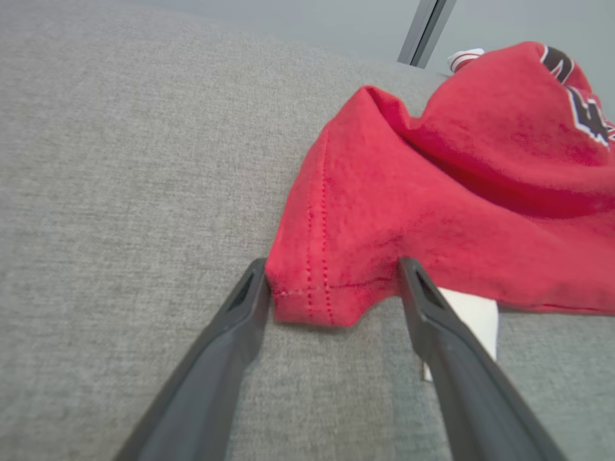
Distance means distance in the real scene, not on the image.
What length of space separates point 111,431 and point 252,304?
4.3cm

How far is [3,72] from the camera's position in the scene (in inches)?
5.94

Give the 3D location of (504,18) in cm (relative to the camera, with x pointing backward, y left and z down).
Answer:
(-50.9, -35.0, -37.9)

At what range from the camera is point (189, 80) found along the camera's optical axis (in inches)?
6.91

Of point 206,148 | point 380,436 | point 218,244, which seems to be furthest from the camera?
point 206,148

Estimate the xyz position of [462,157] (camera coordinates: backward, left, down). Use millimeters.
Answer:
(-131, -67, -32)

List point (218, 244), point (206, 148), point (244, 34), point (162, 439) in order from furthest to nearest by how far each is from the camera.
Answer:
point (244, 34) → point (206, 148) → point (218, 244) → point (162, 439)

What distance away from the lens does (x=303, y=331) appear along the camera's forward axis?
0.324ft

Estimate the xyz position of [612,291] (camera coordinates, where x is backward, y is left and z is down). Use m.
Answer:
(-0.121, -0.131, 0.027)

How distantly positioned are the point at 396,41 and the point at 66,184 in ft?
1.905

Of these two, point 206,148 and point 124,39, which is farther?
point 124,39

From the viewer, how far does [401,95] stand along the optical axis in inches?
8.80

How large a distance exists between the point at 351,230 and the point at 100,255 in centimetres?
7.8

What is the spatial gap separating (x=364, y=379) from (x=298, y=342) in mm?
23

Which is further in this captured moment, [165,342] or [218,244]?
[218,244]

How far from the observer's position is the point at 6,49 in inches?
6.51

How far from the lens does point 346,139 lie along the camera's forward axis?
0.121m

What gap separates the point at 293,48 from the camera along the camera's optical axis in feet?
0.827

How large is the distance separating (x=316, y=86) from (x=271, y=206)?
116 mm

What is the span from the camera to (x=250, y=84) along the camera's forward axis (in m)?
0.186

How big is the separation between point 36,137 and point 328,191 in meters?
0.115

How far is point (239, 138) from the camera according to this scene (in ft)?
0.489

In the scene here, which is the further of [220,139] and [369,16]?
[369,16]
